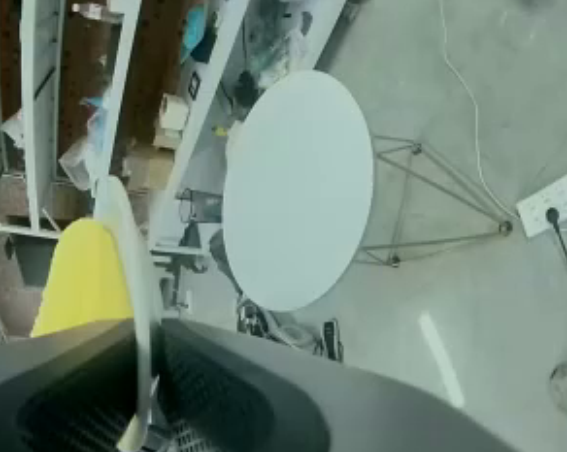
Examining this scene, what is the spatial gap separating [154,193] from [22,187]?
1198 millimetres

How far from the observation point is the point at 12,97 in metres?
1.206

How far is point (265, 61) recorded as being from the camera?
4.746 feet

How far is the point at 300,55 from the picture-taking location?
1.319m

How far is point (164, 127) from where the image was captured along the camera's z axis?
4.405 feet

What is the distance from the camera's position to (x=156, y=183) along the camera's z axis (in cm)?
157.4

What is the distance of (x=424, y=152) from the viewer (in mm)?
1058

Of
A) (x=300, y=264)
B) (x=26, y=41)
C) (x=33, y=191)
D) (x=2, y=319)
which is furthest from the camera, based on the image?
(x=2, y=319)

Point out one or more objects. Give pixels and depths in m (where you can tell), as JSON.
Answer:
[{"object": "power strip", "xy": [562, 196]}, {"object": "plate", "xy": [134, 266]}, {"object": "table", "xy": [300, 189], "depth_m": 0.566}, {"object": "corn", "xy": [76, 280]}]

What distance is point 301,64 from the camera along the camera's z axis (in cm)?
131.5

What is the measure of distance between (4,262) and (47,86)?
2594 mm

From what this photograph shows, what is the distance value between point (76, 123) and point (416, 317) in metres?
2.135

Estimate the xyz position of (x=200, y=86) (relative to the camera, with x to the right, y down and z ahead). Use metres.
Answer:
(-0.347, -0.649, 1.244)

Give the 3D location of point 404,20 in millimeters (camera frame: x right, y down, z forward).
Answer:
(551, -775, 1080)

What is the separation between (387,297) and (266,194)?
0.719m

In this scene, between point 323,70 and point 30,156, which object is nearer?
point 30,156

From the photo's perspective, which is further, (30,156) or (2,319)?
(2,319)

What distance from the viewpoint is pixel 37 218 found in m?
1.388
